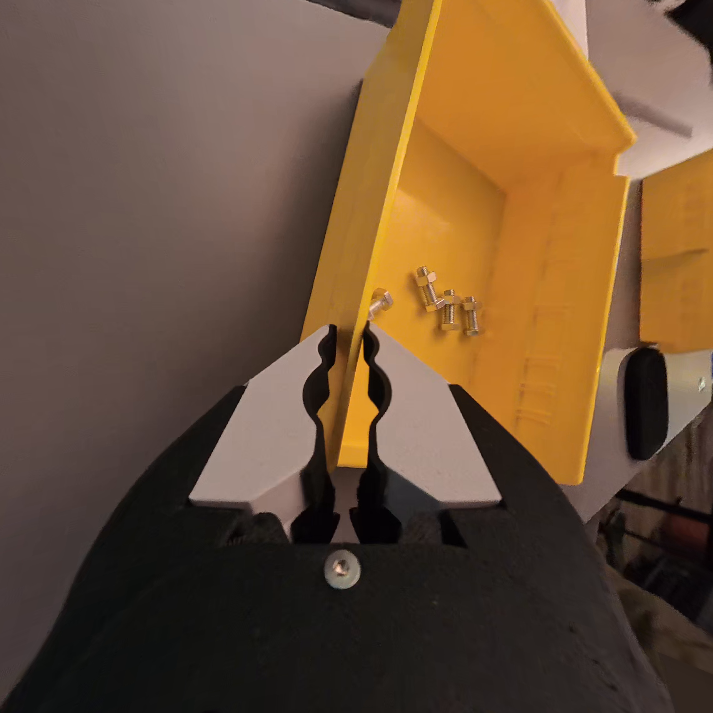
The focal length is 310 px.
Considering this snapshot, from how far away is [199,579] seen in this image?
4.9 cm

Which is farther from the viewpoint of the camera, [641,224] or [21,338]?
[641,224]

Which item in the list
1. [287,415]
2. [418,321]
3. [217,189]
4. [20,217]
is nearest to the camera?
[287,415]

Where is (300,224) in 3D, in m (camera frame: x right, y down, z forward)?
(-0.039, -0.093, 0.216)

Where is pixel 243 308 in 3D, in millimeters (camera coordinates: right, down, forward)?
(-73, -31, 199)

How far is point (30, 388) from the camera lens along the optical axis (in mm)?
149

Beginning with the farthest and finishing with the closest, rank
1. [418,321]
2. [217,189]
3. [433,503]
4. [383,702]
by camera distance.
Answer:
1. [418,321]
2. [217,189]
3. [433,503]
4. [383,702]

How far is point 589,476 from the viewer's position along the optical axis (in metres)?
0.46

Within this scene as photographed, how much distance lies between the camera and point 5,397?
145mm

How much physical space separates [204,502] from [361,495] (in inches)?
8.23

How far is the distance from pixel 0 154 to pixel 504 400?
1.180ft

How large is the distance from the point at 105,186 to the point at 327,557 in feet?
0.68

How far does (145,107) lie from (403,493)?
0.23 m

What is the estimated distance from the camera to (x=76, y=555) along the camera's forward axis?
0.16m

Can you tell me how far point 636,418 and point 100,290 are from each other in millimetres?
697

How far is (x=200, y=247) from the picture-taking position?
0.18 metres

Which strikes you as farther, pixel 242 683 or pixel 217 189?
pixel 217 189

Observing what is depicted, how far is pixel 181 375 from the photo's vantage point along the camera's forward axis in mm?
182

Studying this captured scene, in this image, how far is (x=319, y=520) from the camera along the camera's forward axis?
0.23 meters

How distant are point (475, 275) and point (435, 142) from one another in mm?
121

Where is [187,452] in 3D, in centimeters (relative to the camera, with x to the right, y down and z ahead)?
(-4.1, 2.3, 7.4)

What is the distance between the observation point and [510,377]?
0.936ft

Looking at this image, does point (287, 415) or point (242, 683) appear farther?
point (287, 415)
